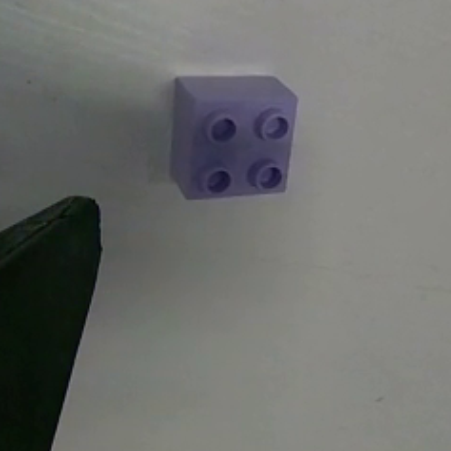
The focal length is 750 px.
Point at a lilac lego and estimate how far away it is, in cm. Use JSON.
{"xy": [233, 120], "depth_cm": 20.8}
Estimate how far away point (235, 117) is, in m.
0.208
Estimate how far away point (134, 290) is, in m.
0.243
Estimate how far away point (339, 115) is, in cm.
25.0
